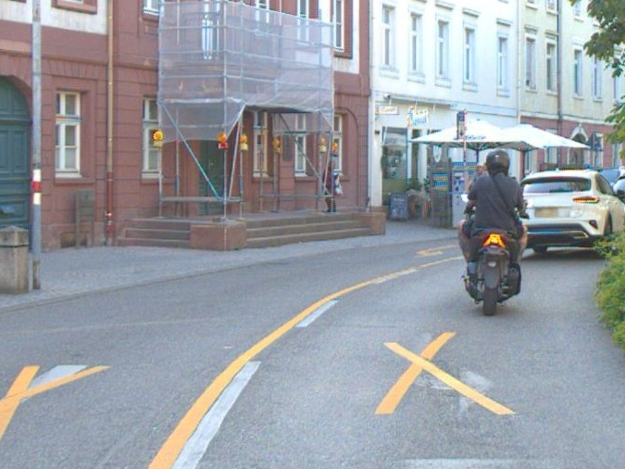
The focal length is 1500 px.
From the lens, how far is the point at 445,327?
47.8 feet

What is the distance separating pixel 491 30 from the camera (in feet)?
180

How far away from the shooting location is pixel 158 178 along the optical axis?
33078mm

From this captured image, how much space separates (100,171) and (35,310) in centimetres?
1319

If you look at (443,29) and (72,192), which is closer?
(72,192)

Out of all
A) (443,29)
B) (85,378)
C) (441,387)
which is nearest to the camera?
(441,387)

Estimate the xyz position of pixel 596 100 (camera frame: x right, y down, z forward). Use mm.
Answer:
(12727, -5692, 66263)

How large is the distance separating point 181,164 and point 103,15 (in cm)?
400

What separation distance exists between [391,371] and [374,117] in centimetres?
3322

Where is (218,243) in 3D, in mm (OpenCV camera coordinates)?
(-1878, 170, 30324)

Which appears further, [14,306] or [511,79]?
[511,79]

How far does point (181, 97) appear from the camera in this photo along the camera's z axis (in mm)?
32066

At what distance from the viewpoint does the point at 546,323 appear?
15032 mm

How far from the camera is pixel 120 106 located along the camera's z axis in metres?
31.2

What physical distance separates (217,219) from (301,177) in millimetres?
6675

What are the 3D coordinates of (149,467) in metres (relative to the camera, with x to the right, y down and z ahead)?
(-0.84, 1.14, 7.81)

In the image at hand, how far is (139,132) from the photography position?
31.9 metres

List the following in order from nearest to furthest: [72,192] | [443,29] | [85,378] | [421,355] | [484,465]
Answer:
[484,465] < [85,378] < [421,355] < [72,192] < [443,29]

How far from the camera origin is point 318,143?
4100 cm

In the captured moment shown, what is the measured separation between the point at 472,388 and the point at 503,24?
4666 centimetres

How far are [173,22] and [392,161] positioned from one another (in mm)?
15751

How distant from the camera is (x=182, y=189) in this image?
33.4 metres

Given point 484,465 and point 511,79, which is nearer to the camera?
point 484,465
